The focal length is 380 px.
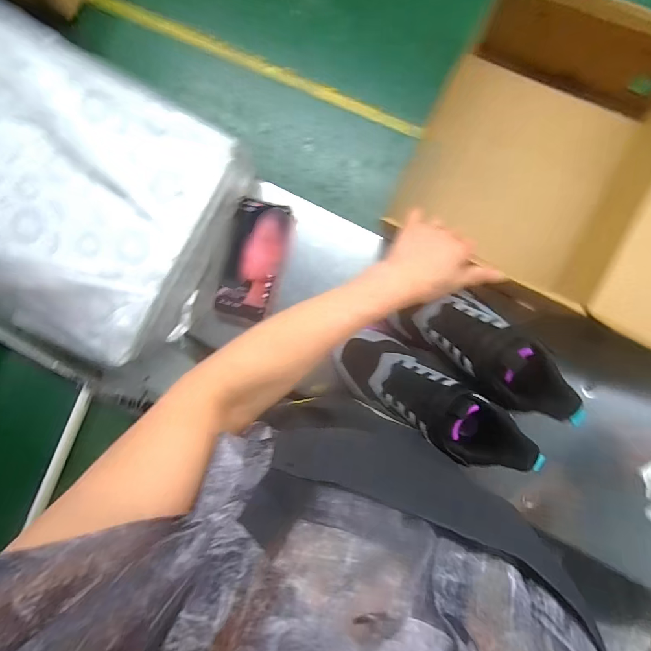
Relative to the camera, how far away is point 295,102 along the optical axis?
564mm

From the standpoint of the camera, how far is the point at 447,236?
0.38 metres

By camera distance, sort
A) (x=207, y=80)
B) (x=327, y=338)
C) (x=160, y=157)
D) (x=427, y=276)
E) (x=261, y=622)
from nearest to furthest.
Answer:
(x=261, y=622), (x=327, y=338), (x=427, y=276), (x=160, y=157), (x=207, y=80)

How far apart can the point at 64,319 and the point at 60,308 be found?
0.057 ft

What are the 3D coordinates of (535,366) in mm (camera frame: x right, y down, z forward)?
(211, 41, 384)

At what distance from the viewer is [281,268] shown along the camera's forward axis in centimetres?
50.7

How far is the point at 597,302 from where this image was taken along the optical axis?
1.304 ft

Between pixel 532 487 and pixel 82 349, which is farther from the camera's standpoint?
pixel 532 487

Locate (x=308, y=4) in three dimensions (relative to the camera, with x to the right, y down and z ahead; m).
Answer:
(-0.025, -0.475, 0.566)

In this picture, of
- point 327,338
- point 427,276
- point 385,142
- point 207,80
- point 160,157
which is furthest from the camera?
point 207,80

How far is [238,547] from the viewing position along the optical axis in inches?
6.26

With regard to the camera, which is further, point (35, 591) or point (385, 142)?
point (385, 142)

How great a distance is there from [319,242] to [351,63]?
1.017 feet

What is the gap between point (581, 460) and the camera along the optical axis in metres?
0.55

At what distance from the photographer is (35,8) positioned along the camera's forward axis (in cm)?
56.6

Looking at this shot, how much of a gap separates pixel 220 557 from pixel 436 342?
0.32 metres

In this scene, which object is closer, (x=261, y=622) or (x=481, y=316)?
(x=261, y=622)

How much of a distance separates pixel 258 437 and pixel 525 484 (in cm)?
50.6

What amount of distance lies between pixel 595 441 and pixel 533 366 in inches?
10.22

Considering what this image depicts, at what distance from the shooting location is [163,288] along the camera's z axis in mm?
467

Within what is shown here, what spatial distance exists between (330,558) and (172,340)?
0.41m

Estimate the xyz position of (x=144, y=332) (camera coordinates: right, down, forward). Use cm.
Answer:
(-22.6, 0.9, 47.9)

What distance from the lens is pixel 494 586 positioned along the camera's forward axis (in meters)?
0.19
